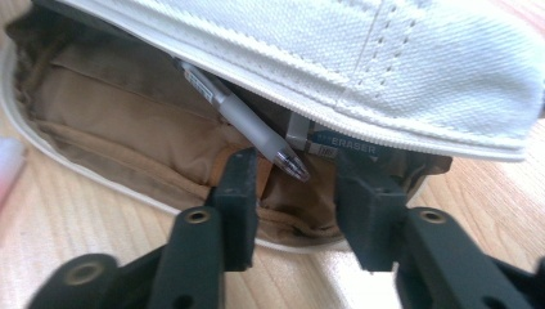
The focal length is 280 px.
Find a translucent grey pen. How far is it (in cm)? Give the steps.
Location: (269, 143)
Edge pixels: (235, 126), (250, 110)
Apparent span = sqrt((250 - 235)^2 + (126 - 110)^2) = 22 px
Real span: about 1.0 cm
Distance = focal length * real span / apparent span = 280 * 1.0 / 22 = 12.7 cm
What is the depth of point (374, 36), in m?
0.070
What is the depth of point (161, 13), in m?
0.082
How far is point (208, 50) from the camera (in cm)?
8.4
